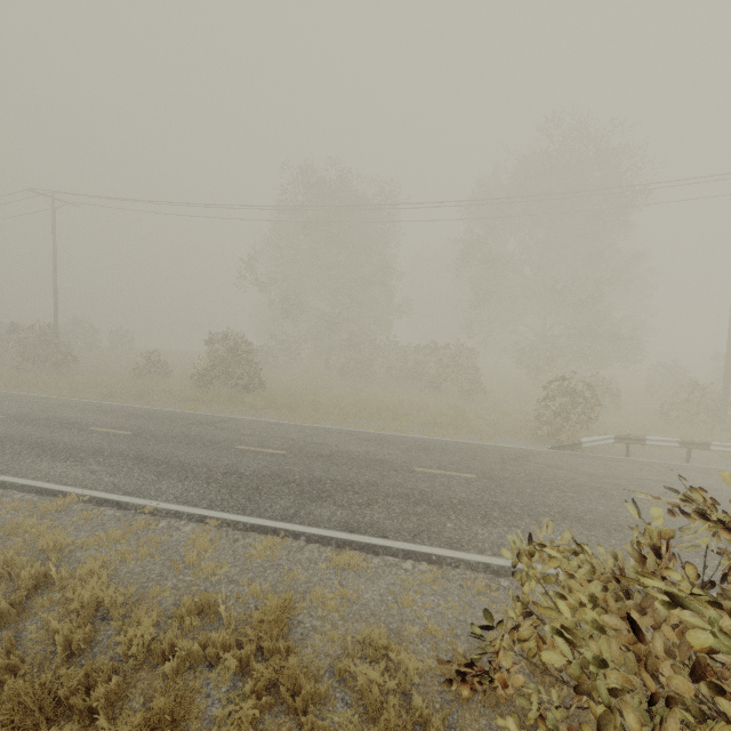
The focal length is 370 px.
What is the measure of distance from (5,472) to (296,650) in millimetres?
10087

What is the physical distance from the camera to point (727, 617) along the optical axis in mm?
1821

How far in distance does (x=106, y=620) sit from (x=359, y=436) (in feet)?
30.1

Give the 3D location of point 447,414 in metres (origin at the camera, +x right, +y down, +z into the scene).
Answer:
(4.15, 2.47, 18.56)

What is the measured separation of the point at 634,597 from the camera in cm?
298

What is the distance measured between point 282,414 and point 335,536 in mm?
10297

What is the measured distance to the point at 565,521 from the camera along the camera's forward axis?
8.31 metres

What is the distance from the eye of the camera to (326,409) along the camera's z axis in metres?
17.9

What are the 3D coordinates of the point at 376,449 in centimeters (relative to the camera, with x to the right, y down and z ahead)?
(37, 284, 1238)

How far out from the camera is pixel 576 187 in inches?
875

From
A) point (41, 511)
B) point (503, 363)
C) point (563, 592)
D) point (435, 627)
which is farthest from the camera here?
point (503, 363)

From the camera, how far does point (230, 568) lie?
6664mm

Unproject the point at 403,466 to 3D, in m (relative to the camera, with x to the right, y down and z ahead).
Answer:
(1.15, 3.03, 10.96)

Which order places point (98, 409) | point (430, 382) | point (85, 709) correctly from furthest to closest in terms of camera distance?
point (430, 382), point (98, 409), point (85, 709)

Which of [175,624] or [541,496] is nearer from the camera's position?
[175,624]

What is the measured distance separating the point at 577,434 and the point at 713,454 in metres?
4.72

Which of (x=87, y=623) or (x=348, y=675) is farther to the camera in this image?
(x=87, y=623)

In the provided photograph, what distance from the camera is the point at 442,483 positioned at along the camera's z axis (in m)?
9.93

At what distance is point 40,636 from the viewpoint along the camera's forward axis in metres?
5.09

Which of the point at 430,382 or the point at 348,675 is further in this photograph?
the point at 430,382

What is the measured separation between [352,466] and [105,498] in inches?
242

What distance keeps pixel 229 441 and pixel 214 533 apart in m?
5.15

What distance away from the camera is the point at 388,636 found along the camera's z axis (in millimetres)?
5363
